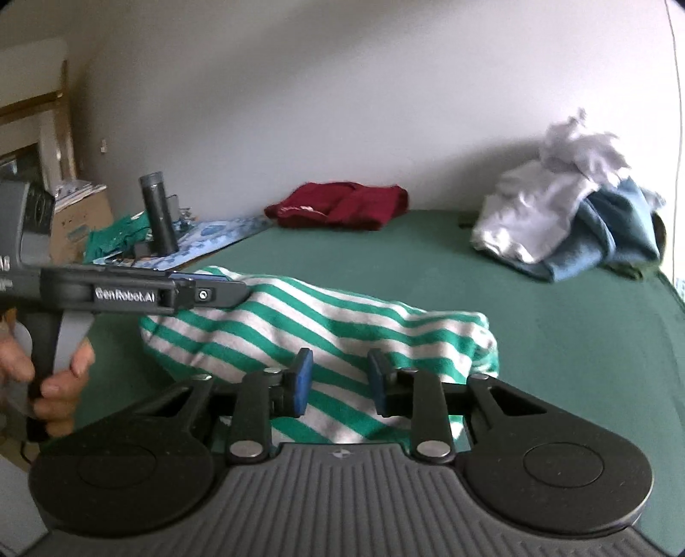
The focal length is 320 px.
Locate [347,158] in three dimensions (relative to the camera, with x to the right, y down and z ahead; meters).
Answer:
(0.014, -0.313, 0.769)

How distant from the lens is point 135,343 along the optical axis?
31.7cm

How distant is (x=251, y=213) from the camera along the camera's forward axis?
995mm

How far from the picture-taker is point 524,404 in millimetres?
73

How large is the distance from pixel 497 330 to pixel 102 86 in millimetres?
2089

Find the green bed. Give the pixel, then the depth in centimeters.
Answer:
(556, 325), 25.9 centimeters

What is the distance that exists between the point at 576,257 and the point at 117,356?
0.57 m

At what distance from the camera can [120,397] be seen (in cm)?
23.0

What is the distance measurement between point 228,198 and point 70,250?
29.59 inches

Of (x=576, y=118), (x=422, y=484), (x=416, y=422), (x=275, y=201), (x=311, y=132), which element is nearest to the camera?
(x=422, y=484)

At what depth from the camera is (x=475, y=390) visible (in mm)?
82

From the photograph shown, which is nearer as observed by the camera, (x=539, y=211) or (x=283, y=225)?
(x=539, y=211)

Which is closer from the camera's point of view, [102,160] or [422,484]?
[422,484]

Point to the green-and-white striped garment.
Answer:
(325, 330)

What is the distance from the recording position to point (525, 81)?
0.49 meters

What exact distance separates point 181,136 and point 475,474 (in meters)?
1.29

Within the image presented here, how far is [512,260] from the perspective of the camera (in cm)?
38.6

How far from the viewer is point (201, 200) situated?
1.09m

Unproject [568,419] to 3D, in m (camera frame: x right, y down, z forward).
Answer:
(0.057, 0.035, 0.060)
